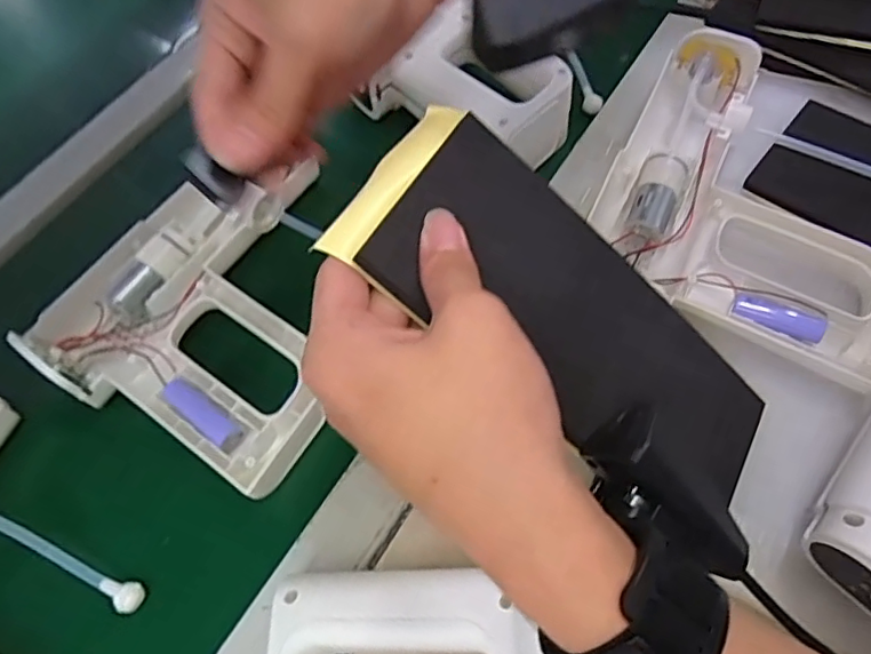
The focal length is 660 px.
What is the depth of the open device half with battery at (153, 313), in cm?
40.6
